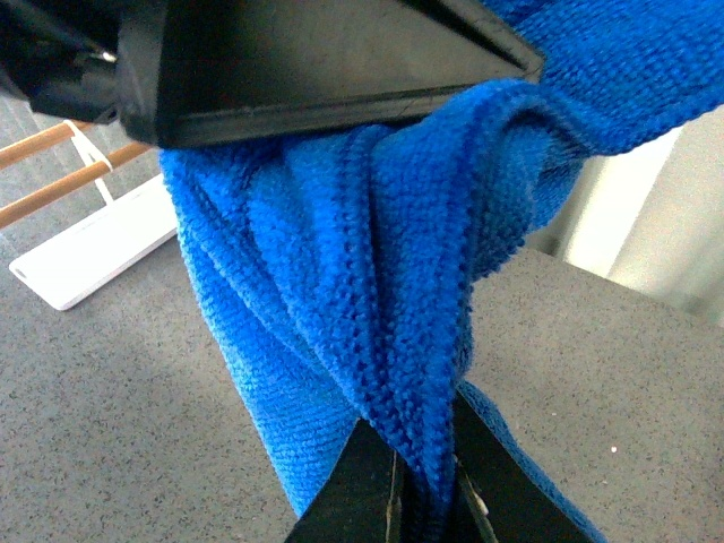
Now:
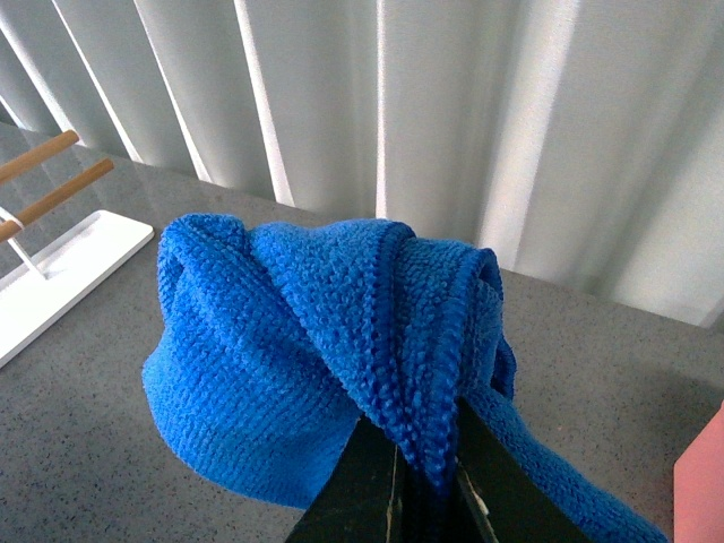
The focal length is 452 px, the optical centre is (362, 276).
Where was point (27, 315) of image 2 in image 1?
[105, 256]
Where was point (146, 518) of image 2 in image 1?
[198, 475]
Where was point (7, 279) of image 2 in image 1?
[90, 220]
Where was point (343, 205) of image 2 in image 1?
hidden
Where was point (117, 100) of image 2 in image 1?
hidden
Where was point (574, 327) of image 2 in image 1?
[672, 349]
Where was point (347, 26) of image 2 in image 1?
out of view
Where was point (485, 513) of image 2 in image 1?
on the gripper
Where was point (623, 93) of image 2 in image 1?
out of view
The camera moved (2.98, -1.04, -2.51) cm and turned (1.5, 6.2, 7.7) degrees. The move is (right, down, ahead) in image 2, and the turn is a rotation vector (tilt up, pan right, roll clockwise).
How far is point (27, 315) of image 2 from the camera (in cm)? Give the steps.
In image 1: (105, 256)
Lens distortion: small
Corrected for the turn = (105, 256) rotated by (-1.5, -6.2, -7.7) degrees = (36, 307)
Parallax in x = 36 - 27 = 9 px, too small to triangulate
Depth by eye: about 50.3 cm
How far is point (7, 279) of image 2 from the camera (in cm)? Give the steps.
In image 1: (90, 220)
Lens distortion: small
Corrected for the turn = (90, 220) rotated by (-1.5, -6.2, -7.7) degrees = (14, 271)
Parallax in y = 271 - 279 = -8 px, too small to triangulate
Depth by eye: about 54.0 cm
